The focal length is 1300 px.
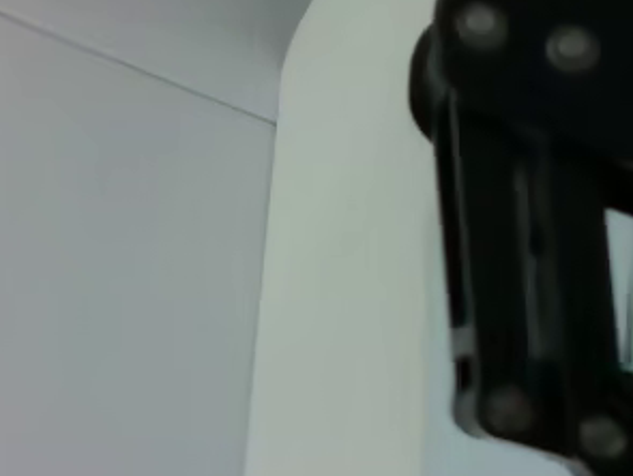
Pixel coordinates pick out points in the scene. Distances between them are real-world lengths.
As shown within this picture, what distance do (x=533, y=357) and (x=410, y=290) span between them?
359 millimetres

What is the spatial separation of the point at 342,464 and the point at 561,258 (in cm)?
37.2

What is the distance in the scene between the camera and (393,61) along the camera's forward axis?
63.5 centimetres

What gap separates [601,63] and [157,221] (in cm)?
58.0

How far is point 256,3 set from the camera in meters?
0.889

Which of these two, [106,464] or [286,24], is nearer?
[106,464]

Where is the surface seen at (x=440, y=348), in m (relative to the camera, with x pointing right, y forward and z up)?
(0.043, 0.452, -0.038)

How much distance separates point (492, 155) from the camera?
0.144m

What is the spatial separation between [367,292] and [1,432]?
17.5cm

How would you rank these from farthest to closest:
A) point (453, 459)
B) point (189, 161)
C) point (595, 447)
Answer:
point (189, 161), point (453, 459), point (595, 447)

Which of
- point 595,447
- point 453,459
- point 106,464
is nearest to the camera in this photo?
point 595,447

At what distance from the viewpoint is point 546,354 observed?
140 millimetres

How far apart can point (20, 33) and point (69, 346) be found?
0.220 metres

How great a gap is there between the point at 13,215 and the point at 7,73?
105 millimetres

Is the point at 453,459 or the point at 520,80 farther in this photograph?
the point at 453,459

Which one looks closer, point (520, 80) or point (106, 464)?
point (520, 80)

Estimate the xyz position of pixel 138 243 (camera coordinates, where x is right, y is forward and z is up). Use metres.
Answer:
(-0.094, 0.688, -0.003)

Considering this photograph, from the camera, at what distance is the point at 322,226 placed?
0.643m

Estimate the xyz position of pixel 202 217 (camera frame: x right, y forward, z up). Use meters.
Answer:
(-0.064, 0.728, 0.011)

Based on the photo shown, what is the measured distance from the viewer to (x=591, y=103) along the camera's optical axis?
0.138 metres

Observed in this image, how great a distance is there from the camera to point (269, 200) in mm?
770

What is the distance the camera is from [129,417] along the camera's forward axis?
61.0 cm

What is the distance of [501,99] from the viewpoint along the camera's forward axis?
14.1 centimetres
